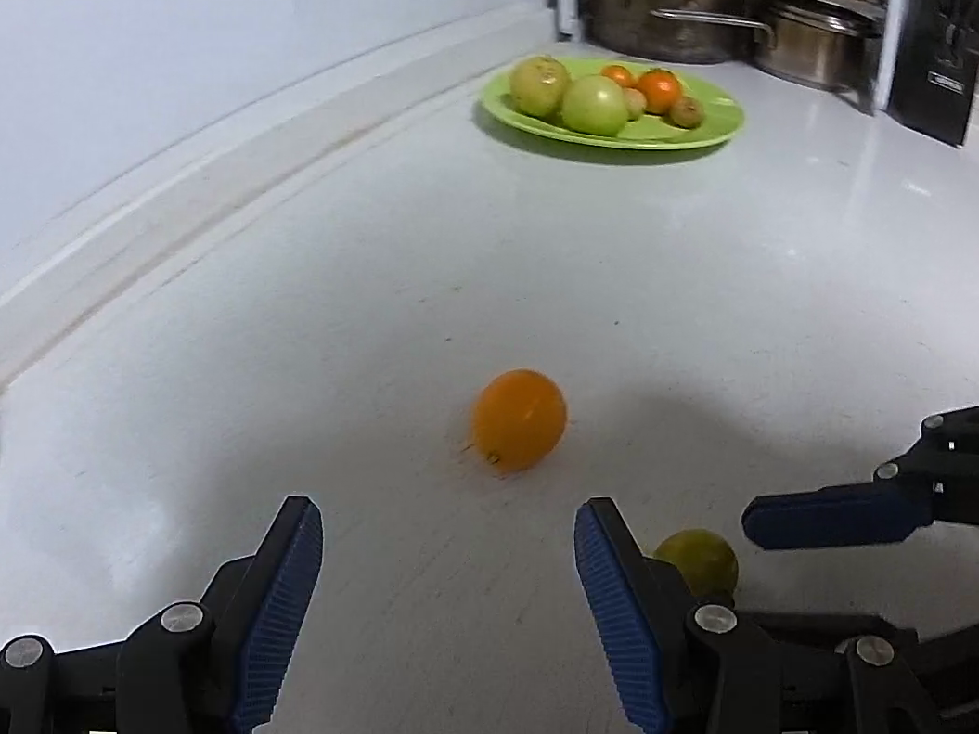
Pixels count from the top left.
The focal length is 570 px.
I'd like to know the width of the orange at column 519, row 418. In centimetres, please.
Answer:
3.6 cm
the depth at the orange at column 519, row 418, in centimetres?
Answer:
19.1 cm
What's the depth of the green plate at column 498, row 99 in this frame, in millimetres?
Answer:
432 mm
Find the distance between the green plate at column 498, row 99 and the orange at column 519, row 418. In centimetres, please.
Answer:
33.8 cm
